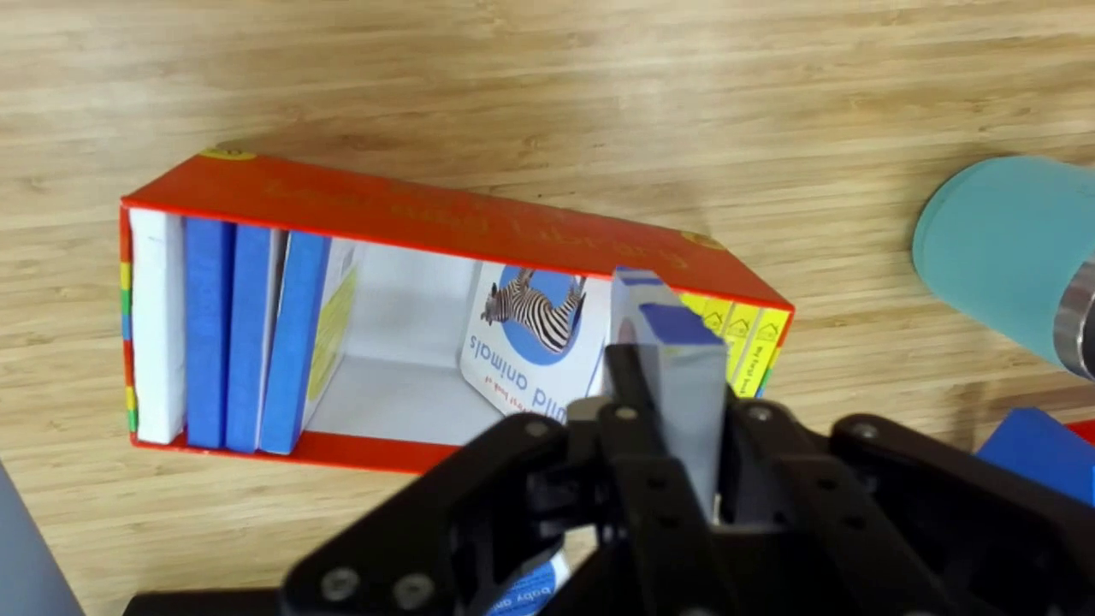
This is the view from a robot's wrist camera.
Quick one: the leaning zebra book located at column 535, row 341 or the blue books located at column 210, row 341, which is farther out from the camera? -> leaning zebra book
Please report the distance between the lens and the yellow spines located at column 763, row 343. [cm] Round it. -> 27
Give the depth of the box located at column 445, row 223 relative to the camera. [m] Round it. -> 0.26
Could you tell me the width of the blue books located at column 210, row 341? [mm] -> 16
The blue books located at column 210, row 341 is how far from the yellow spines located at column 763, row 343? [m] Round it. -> 0.23
